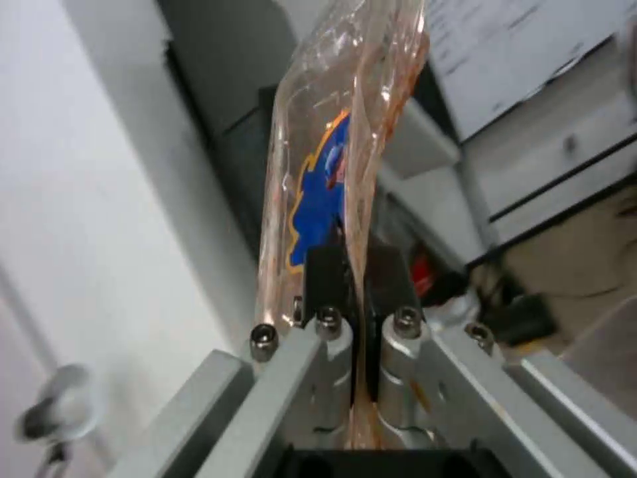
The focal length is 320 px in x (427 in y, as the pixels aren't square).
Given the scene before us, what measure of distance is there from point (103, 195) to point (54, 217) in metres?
0.16

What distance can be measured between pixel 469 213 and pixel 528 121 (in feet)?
2.09

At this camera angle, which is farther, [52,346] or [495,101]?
[495,101]

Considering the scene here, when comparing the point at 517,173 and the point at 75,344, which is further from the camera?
the point at 517,173

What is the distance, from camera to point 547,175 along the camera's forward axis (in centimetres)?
242.6

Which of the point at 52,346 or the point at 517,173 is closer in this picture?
the point at 52,346

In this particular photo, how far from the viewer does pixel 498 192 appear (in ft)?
8.27

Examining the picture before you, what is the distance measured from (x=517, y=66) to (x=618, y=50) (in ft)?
1.98

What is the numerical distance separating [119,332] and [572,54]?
2770 millimetres

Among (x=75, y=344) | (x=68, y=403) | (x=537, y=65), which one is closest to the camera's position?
(x=68, y=403)

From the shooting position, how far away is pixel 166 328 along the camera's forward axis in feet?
2.61

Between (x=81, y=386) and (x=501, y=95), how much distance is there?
101.93 inches

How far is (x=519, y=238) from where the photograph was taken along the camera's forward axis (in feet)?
8.20

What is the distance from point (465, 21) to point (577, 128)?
3.298 ft

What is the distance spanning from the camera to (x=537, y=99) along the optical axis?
2305 millimetres

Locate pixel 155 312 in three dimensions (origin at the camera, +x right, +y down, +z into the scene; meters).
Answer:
(-0.402, 0.136, 0.787)

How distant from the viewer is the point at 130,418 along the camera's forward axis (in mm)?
905

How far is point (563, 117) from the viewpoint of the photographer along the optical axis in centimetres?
230.4

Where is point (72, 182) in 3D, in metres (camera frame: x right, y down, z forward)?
(-0.565, -0.096, 0.733)

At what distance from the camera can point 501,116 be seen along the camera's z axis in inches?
91.45

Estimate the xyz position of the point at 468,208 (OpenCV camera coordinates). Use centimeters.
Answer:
(119.2, -18.2, 258.8)

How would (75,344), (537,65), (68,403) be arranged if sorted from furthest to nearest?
(537,65)
(75,344)
(68,403)

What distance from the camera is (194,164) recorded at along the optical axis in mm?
799
